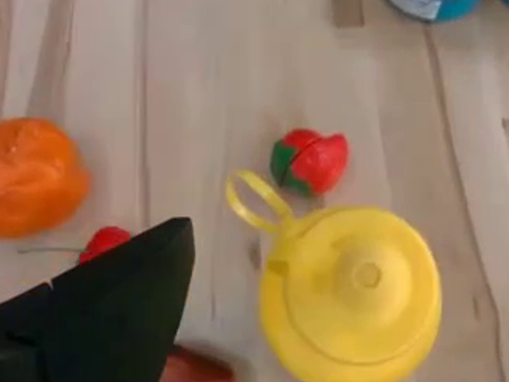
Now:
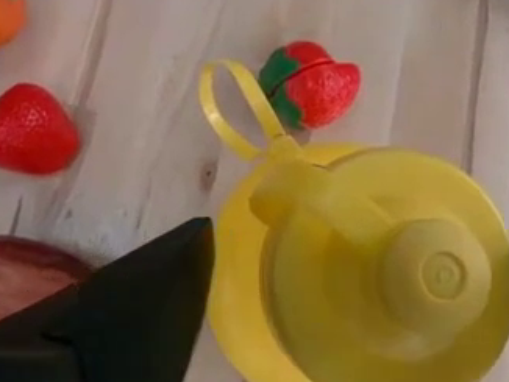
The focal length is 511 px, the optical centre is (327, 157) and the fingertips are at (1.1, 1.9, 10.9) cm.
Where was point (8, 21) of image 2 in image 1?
[80, 187]
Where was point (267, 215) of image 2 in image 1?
[279, 270]
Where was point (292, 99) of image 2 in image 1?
[299, 177]
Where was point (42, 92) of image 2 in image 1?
[117, 231]
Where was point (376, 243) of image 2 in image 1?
[331, 270]
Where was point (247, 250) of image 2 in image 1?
[276, 296]
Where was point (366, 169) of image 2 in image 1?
[323, 229]
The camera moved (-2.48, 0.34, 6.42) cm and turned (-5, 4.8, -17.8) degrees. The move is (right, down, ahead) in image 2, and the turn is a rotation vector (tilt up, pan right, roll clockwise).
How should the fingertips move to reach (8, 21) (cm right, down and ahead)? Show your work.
In image 1: (80, 187)
Lens distortion: small
Without the rotation = (80, 187) rotated by (5, -4.8, 17.8) degrees = (34, 56)
Parallax in y = 56 - 21 = 35 px
Pixels from centre = 56 - 157 = -101 px
Depth = (focal length * move down - pixels from centre * move ahead) / parallax = (511 * 0.34 - (-101) * 6.42) / 35 = (173.74 - (-648.42)) / 35 = 822.16 / 35 = 23.5 cm
Right of the camera ≈ -14.8 cm
Down from the camera ≈ -6.4 cm
From the fingertips = (right, down, depth) - fingertips = (-14.8, -6.4, 23.5) - (1.1, 1.9, 10.9) = (-15.9, -8.3, 12.6) cm
Between the fingers? no
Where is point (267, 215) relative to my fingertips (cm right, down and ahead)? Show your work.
In image 1: (279, 270)
Lens distortion: small
Without the rotation = (279, 270) rotated by (5, -4.8, 17.8) degrees = (211, 199)
Parallax in x = 211 - 267 = -56 px
Pixels from centre = 211 - 327 = -116 px
Depth = (focal length * move right - pixels from centre * move ahead) / parallax = (511 * (-2.48) - (-116) * 6.42) / (-56) = (-1267.28 - (-744.72)) / (-56) = -522.56 / (-56) = 9.3 cm
Right of the camera = (x - centre x) * depth / focal length = (267 - 327) * 9.3 / 511 = -1.1 cm
Down from the camera = (y - centre y) * depth / focal length = (215 - 157) * 9.3 / 511 = 1.1 cm
From the fingertips = (right, down, depth) - fingertips = (-1.1, 1.1, 9.3) - (1.1, 1.9, 10.9) = (-2.2, -0.8, -1.6) cm
Between the fingers? maybe
